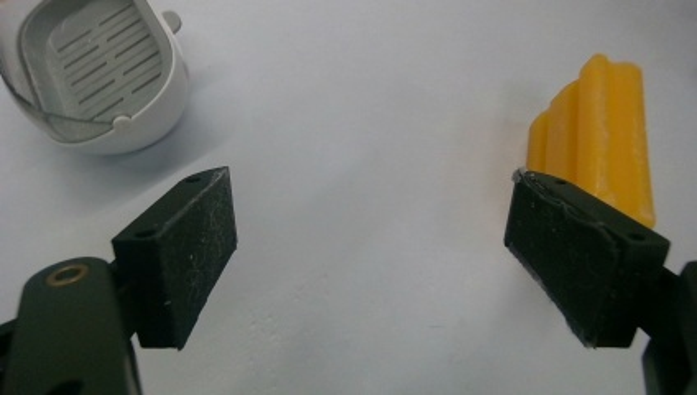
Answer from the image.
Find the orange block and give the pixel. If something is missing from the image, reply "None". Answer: (599, 137)
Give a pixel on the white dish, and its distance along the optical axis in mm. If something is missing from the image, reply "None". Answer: (96, 74), 220 millimeters
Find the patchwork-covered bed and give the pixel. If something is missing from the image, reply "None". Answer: None
